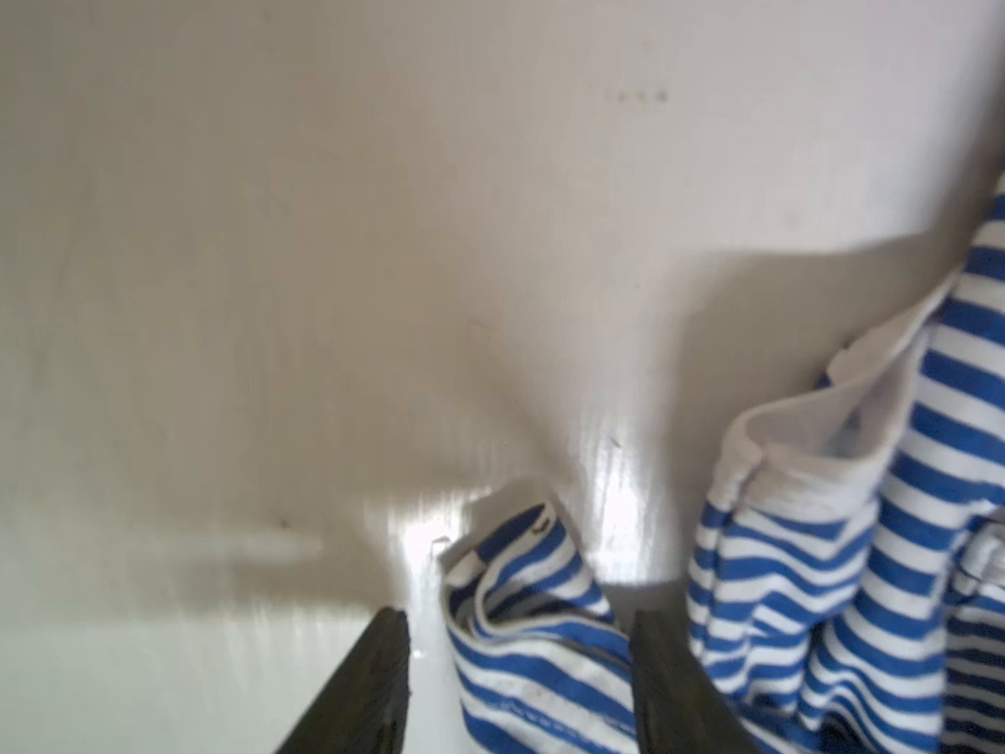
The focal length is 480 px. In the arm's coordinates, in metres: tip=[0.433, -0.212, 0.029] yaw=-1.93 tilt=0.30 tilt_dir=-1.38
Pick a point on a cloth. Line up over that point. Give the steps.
Cloth: at (955, 530)
Where the gripper would land: (517, 619)
Error right in the image ≈ 0.085 m
Error up in the image ≈ 0.018 m
Image right, in the arm's axes = (cos(yaw), sin(yaw)) = (cos(-1.93), sin(-1.93)) = (-0.352, -0.936)
Image up, in the arm's axes = (-sin(yaw), cos(yaw)) = (0.936, -0.352)
Move = error right * image right + error up * image up = 0.085 * (-0.352, -0.936) + 0.018 * (0.936, -0.352) = (-0.013, -0.086) m
New position = tip + move = (0.433, -0.212) + (-0.013, -0.086) = (0.420, -0.298) m
Distance to move = sqrt((-0.013)^2 + (-0.086)^2) = 0.087 m
Lined up before the move (within 0.02 m)? 0.087 >= 0.02, so no
